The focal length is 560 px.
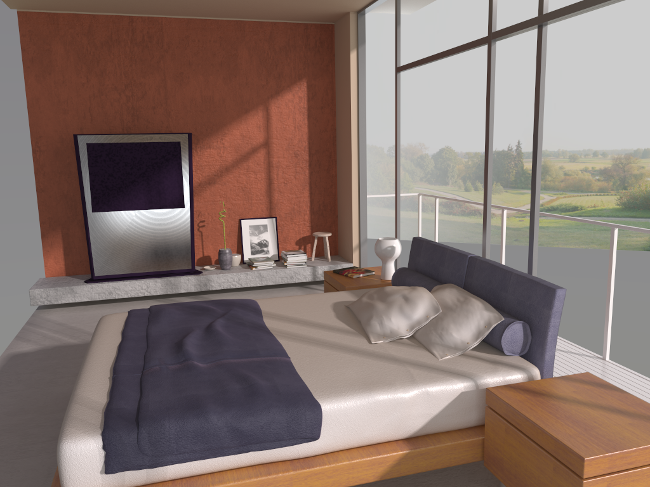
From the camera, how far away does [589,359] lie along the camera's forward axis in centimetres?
415

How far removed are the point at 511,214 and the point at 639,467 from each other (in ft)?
69.4

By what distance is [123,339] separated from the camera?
327 cm

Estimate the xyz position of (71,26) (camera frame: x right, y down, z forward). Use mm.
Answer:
(-2735, -2345, 6071)

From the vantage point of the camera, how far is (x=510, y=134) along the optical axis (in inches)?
856

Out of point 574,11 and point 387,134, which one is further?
point 387,134

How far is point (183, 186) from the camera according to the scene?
6246 millimetres

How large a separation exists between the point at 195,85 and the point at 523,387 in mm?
5264

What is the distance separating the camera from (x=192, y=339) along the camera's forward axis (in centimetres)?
313

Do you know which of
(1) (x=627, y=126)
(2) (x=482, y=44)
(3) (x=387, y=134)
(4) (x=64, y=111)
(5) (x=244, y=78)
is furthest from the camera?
(3) (x=387, y=134)

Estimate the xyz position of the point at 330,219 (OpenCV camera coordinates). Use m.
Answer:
(0.07, -0.31, 7.24)

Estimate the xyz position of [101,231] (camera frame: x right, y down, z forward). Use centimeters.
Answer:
(-240, -13, 605)

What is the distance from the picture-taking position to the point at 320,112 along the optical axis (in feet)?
22.9

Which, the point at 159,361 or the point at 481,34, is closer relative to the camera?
the point at 159,361

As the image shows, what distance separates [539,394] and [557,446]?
1.30ft

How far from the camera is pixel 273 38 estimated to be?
669 cm

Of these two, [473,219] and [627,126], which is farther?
[473,219]

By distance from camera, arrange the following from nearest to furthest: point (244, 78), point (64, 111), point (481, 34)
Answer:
point (64, 111) → point (244, 78) → point (481, 34)

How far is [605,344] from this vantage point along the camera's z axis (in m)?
4.12

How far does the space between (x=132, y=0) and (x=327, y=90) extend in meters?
2.42

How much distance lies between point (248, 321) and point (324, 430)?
1.23 metres

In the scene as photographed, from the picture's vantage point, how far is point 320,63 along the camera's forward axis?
6.89m

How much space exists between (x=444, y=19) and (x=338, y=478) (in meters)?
22.4
